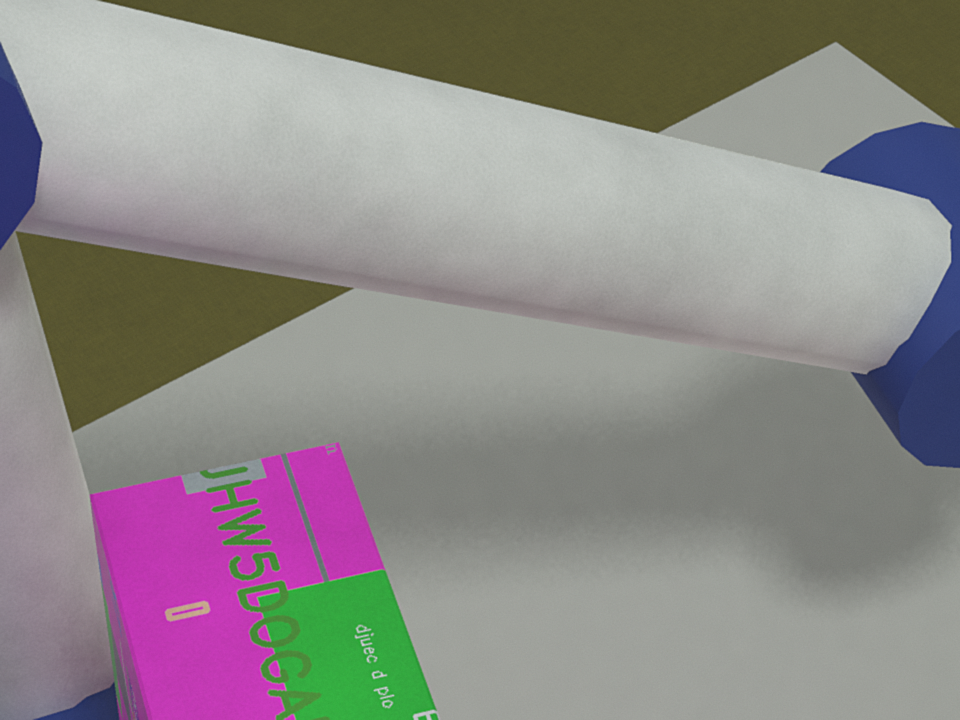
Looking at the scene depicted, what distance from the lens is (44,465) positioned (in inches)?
24.07

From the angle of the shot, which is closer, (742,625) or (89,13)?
(89,13)

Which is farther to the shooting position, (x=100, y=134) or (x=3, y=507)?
(x=3, y=507)

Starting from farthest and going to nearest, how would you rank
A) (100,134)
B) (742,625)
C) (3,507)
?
(742,625) > (3,507) > (100,134)

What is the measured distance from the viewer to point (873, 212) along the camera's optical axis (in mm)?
699

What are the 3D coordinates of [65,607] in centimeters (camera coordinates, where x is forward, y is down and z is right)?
(64.8, 6.7, -11.2)

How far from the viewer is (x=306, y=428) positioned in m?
0.97

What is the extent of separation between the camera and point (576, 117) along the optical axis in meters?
0.64

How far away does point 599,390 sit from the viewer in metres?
0.99

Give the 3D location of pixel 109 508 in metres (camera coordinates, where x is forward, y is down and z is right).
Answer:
(0.547, 0.034, -0.085)

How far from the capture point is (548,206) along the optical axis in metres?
0.62

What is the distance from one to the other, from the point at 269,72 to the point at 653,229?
12.3 cm

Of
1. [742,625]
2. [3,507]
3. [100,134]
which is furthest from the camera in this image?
[742,625]

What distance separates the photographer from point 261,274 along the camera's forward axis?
2.20 meters

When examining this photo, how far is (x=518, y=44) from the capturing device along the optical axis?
244.6 cm

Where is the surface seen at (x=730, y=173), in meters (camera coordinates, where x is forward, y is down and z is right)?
(0.666, -0.052, 0.070)

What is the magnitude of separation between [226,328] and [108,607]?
159.1 centimetres

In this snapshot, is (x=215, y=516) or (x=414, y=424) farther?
(x=414, y=424)

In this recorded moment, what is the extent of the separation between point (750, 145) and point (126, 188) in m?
0.59

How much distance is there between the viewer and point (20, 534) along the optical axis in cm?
61.7

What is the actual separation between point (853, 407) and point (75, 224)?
0.50m

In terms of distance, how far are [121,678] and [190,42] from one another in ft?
0.50

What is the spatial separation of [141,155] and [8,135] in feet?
0.15
